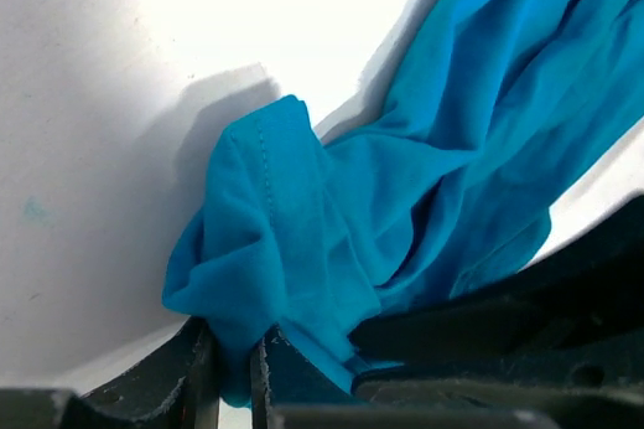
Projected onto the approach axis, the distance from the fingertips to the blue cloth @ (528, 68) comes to 94 mm.
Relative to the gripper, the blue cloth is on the right.
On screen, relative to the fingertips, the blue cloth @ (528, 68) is higher.
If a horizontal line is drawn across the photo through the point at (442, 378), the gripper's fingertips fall above it.
